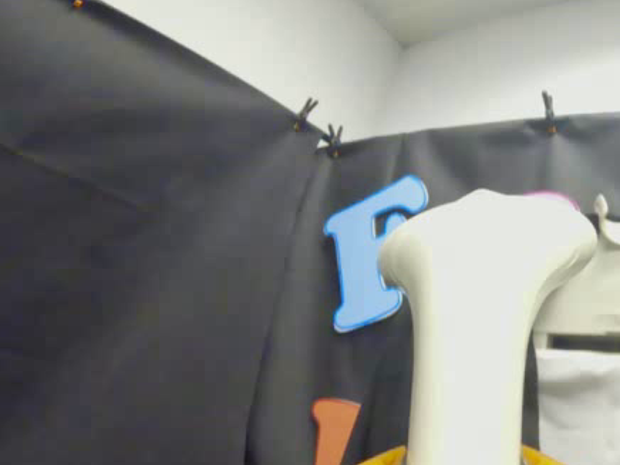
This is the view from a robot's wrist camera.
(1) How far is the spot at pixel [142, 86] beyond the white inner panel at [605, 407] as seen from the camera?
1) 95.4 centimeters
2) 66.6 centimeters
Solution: 2
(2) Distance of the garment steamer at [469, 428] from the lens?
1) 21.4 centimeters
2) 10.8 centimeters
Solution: 2
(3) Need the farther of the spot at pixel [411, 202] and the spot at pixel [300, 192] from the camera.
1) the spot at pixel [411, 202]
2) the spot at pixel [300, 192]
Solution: 2
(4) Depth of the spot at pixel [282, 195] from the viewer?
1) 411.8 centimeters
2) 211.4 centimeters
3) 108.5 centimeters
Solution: 3
